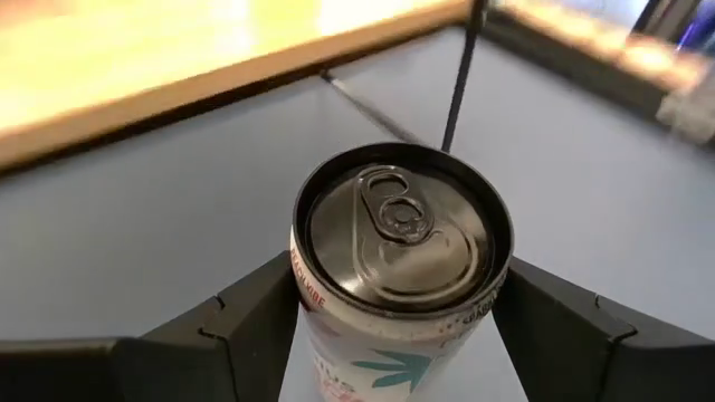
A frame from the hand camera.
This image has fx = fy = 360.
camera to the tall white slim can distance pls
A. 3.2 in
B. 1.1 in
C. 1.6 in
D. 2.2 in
A
